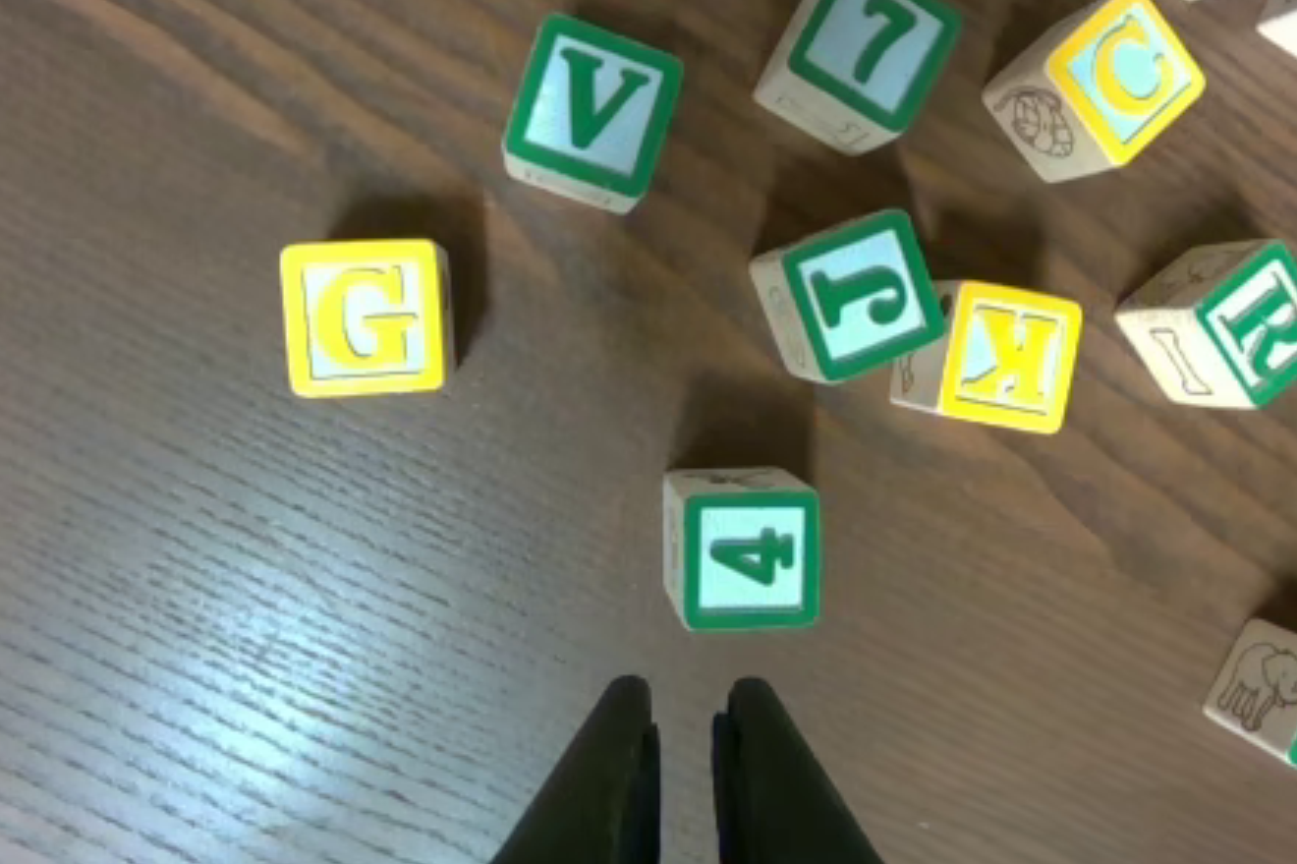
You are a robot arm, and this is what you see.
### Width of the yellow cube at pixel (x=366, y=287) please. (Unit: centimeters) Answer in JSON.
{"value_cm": 3.1}

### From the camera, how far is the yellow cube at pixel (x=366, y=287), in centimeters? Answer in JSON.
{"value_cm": 18.9}

